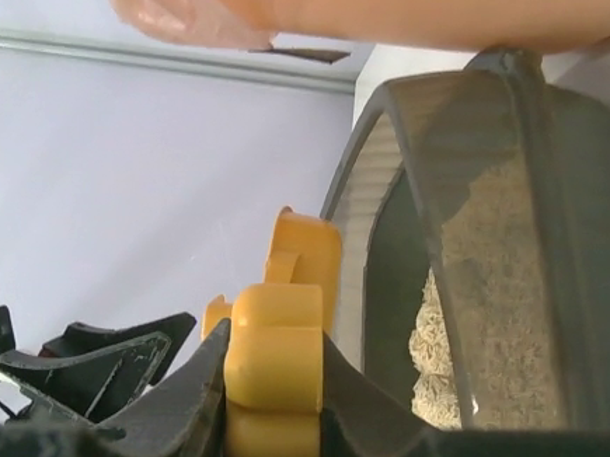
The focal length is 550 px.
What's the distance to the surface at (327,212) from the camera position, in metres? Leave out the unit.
0.394
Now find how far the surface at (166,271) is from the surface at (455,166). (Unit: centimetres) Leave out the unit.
72.6
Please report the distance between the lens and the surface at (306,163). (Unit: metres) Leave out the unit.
0.962
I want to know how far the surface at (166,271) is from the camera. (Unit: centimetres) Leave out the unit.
88.9
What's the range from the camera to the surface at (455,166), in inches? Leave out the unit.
9.1
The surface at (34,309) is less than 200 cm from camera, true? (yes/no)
Yes
